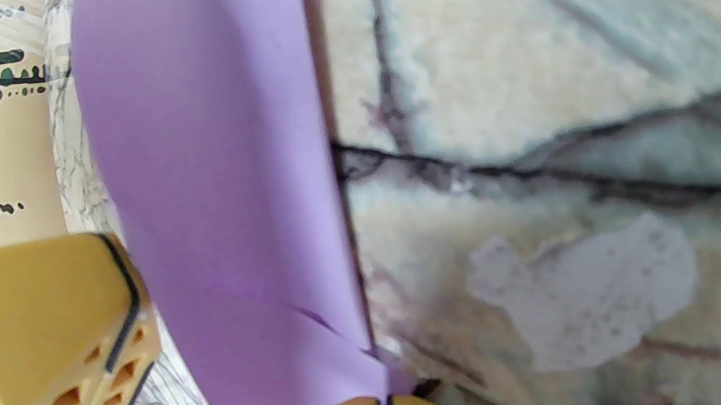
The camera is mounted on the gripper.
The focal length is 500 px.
Give the up/down error between the gripper's forward axis and the paper plane at (207, 136), measured in the wrist camera view. (in cm) Answer in JSON. Use signs: + is up.
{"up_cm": 3.2}
